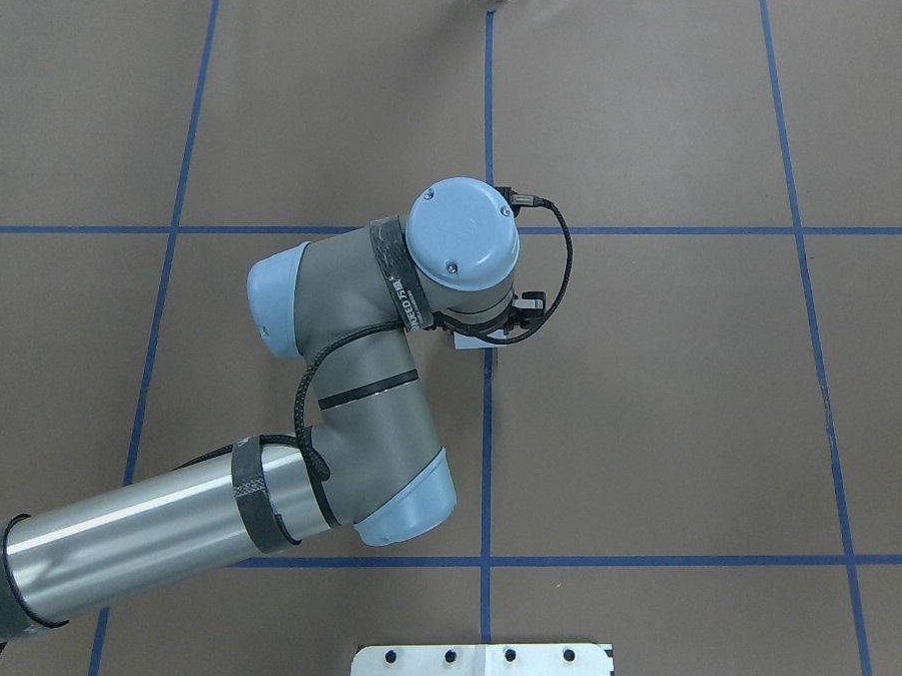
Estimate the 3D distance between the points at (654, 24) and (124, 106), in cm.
75.8
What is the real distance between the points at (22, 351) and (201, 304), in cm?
20.9
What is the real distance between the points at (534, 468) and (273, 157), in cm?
53.2
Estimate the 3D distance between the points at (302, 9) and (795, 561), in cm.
97.5
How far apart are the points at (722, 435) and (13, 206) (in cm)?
93.1
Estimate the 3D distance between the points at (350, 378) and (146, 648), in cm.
46.3
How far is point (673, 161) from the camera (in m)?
0.939
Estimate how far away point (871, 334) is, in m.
0.855
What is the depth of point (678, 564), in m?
0.759
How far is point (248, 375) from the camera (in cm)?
82.8
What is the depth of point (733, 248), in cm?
89.5
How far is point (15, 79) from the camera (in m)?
0.973
